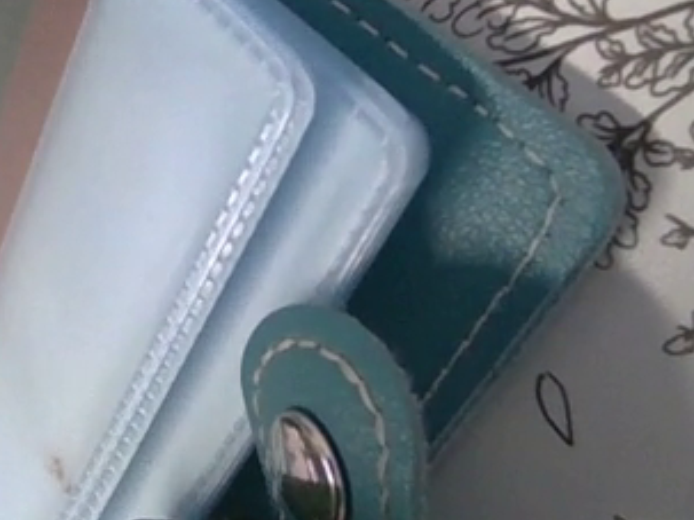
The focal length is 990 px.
> From where the camera is, is the point at column 562, row 195 the more distant one compared to the point at column 12, row 381? True or false?
False
> I'd like the distance from the camera to the point at column 385, row 106. In mm, please.
73mm
> Along the viewing direction, how far away is the point at column 317, row 237 in mm?
76mm
> Is the separation between the point at column 170, row 285 and the camera under 200mm? True or false?
True
> Need depth of the point at column 200, row 56 from the camera. In mm, please.
78mm
> Could you estimate how far the point at column 527, row 392 is from the camera in mm?
81mm
